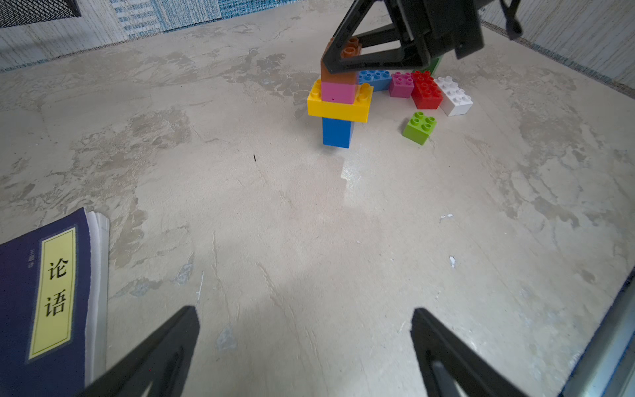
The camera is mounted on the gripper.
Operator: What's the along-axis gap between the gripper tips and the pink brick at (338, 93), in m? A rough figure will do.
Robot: 0.17 metres
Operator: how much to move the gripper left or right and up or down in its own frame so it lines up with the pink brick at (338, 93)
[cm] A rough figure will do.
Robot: 3 centimetres right, 7 centimetres up
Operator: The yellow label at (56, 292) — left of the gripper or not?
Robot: yes
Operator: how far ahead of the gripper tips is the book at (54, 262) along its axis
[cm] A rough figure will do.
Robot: 8 centimetres
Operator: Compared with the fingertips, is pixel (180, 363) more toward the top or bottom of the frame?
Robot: bottom
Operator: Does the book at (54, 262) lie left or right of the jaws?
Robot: left
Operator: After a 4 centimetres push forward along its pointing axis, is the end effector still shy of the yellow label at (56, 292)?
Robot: yes
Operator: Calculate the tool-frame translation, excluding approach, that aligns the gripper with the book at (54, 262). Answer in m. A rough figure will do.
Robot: 0.22 metres left, 0.05 metres down
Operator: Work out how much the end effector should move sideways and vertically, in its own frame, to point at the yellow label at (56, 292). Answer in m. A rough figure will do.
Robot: 0.20 metres left, 0.06 metres down
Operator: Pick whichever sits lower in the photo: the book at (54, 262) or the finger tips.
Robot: the finger tips
